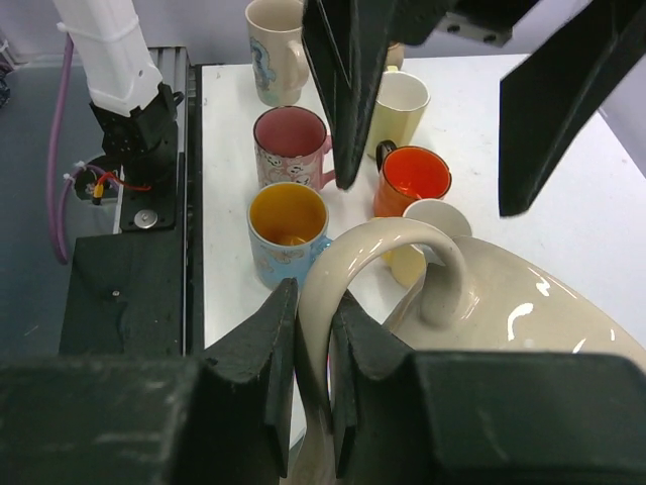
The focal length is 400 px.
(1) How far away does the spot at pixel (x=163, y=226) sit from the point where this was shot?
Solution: roughly 519 mm
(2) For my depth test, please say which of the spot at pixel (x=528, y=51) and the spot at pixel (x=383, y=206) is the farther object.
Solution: the spot at pixel (x=528, y=51)
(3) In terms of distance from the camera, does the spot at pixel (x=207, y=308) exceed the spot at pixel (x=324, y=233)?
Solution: yes
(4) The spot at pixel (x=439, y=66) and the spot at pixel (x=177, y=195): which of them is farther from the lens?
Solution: the spot at pixel (x=439, y=66)
